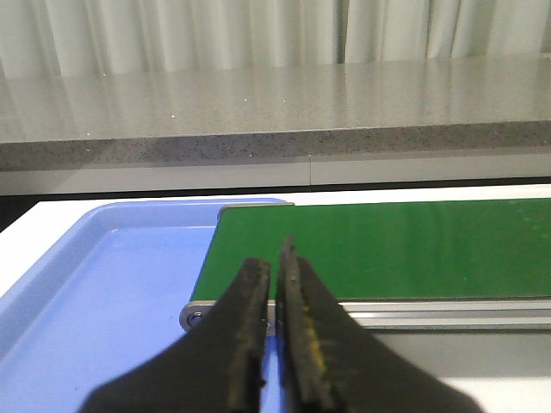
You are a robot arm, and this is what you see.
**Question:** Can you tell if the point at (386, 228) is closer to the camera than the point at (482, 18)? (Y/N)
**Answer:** Y.

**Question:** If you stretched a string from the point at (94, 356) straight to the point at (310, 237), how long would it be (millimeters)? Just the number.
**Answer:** 205

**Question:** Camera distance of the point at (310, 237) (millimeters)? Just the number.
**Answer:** 381

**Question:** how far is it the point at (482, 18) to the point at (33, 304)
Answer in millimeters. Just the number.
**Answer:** 1141

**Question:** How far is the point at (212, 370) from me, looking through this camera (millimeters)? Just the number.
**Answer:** 64

